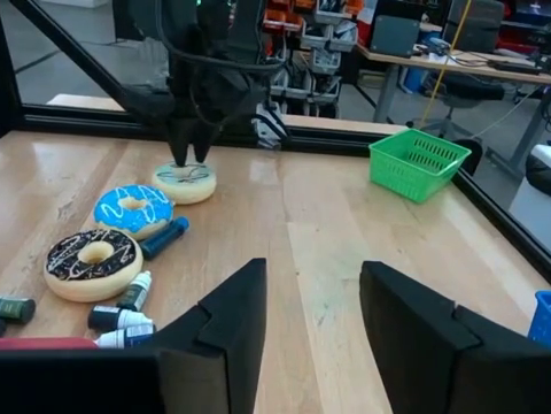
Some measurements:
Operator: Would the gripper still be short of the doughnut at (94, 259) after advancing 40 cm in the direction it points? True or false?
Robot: false
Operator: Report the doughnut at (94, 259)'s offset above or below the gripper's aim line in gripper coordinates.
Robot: The gripper should go 10.7 cm down.
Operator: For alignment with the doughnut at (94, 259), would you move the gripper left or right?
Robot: The doughnut at (94, 259)? left.
